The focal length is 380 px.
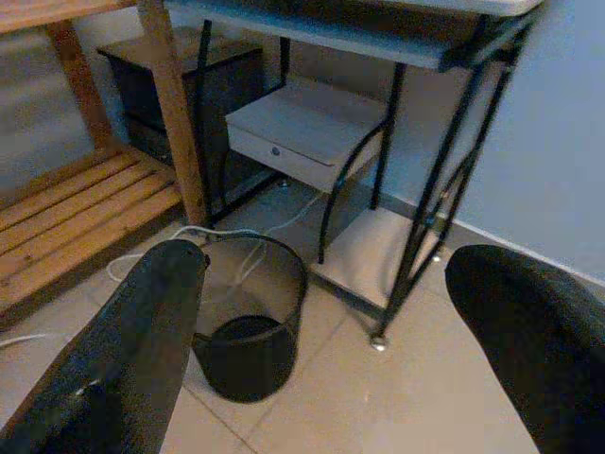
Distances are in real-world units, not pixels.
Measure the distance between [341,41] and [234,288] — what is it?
0.560m

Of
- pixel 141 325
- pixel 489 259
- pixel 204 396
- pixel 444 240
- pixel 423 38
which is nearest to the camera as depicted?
pixel 141 325

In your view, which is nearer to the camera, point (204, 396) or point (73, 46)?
point (204, 396)

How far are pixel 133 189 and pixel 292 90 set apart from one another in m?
0.511

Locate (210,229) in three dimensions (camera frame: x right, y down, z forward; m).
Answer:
(-0.259, 0.015, 1.080)

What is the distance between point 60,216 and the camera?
96.4 centimetres

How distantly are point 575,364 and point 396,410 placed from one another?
0.815 meters

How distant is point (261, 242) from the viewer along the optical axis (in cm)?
78.0

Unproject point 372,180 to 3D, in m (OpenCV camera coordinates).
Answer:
(0.213, -0.132, 1.154)

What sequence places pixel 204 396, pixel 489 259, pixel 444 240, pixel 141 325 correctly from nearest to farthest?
pixel 141 325 < pixel 489 259 < pixel 204 396 < pixel 444 240

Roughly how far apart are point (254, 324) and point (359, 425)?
31.2 centimetres

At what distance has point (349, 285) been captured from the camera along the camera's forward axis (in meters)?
0.924

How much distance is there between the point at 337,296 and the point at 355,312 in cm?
6.4

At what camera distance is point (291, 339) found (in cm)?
71.7

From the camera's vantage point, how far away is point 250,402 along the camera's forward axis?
789 millimetres

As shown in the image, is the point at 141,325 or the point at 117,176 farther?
the point at 117,176

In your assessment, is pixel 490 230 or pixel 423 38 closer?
pixel 423 38

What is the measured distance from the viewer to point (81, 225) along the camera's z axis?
94.3 cm

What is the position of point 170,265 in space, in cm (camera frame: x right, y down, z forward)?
(-2.8, 0.9, 8.0)

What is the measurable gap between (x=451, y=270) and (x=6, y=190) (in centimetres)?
124.9

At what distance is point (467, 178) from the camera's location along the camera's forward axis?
84.6 cm

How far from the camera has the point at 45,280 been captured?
83.0cm

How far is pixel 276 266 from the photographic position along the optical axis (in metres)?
0.806
